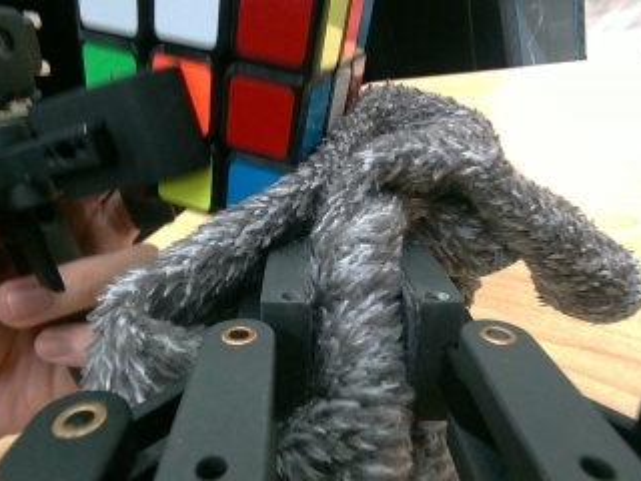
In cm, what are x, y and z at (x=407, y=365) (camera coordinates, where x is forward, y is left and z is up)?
(7.9, -1.6, -2.3)

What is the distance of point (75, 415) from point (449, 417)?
0.056 meters

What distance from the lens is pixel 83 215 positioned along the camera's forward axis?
17.9 centimetres

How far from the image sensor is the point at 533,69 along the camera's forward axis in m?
0.470

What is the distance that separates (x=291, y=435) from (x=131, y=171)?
0.087m

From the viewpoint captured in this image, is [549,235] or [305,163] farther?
[305,163]

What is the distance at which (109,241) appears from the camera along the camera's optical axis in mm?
183

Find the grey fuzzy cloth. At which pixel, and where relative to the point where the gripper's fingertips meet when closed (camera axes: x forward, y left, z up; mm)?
(385,231), offset (-29, -7, 10)

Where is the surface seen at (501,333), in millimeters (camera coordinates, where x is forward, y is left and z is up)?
(72, -30, -15)

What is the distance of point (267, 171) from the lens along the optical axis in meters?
0.121

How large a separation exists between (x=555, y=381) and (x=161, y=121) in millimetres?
106

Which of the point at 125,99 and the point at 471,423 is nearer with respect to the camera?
the point at 471,423

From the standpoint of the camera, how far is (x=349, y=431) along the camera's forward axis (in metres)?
0.070

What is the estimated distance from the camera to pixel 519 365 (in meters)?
0.063

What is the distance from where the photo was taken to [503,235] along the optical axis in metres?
0.096

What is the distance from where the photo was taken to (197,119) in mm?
120

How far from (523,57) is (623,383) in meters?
1.634
